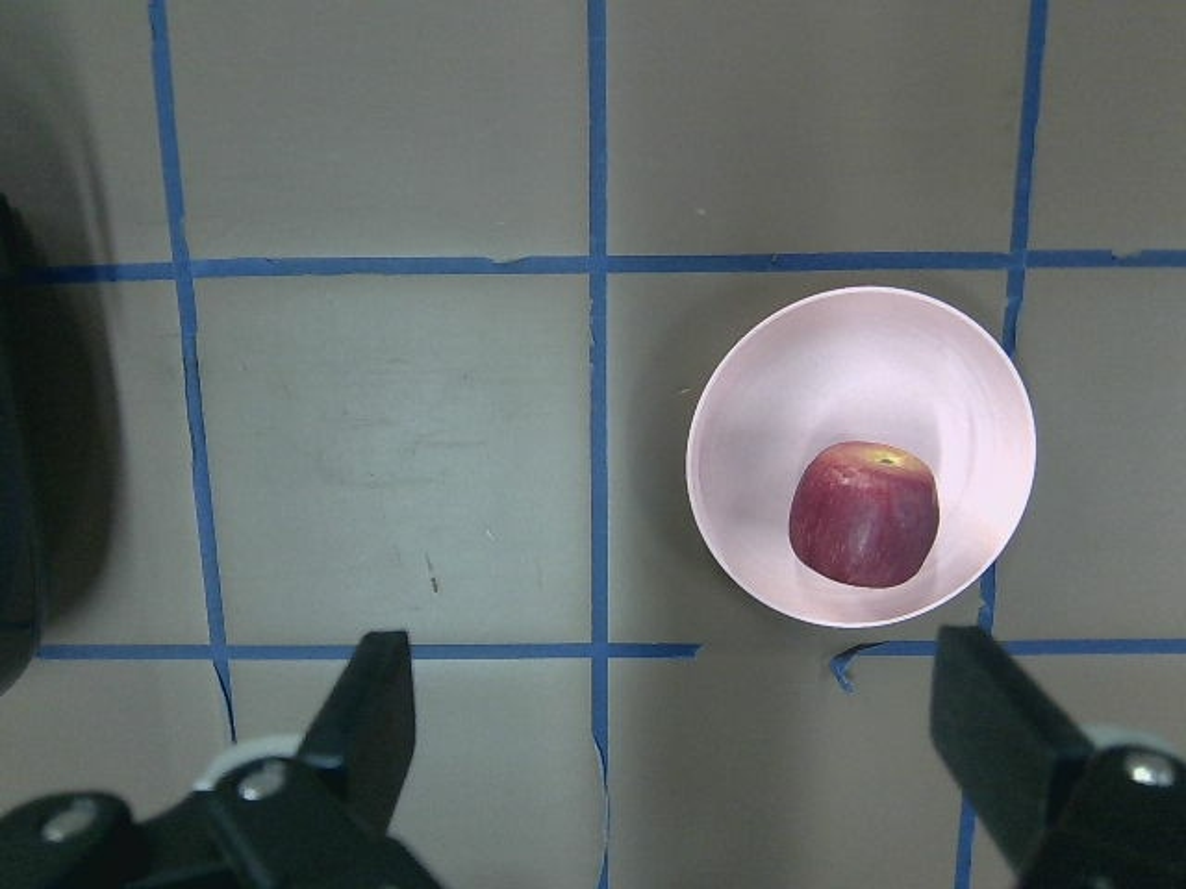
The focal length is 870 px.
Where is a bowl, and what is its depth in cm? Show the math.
Pixel: (886, 365)
Endpoints: (686, 457), (1034, 457)
Apparent span = 1034 - 686 = 348 px
Actual span ~ 19.7 cm
Distance = focal length * actual span / apparent span = 870 * 19.7 / 348 = 49.2 cm
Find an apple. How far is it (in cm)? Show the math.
Pixel: (866, 499)
Endpoints: (794, 499), (936, 528)
Apparent span = sqrt((936 - 794)**2 + (528 - 499)**2) = 145 px
Actual span ~ 7.3 cm
Distance = focal length * actual span / apparent span = 870 * 7.3 / 145 = 43.8 cm
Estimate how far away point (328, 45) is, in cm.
47.1
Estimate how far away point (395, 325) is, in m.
0.501
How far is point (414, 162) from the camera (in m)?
0.483
